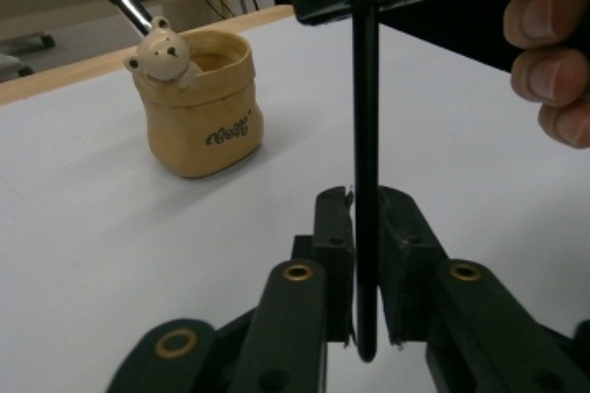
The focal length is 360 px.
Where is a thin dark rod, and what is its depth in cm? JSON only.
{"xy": [369, 282], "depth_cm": 9.1}
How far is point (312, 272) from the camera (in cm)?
7.0
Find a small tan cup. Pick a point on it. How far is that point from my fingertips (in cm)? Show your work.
Where the fingertips would meet: pixel (355, 219), depth ≈ 11.4 cm
Small tan cup: pixel (205, 120), depth ≈ 22.9 cm
Ahead = object depth - fingertip depth = 22.9 - 11.4 = 11.5 cm
Right of the fingertips ≈ -8.7 cm
Down from the fingertips ≈ -5.7 cm
Straight-line distance = √(ahead² + right² + down²) = √(11.5² + (-8.7)² + (-5.7)²) = 15.5 cm
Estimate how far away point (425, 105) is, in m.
0.338
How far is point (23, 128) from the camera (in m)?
0.296
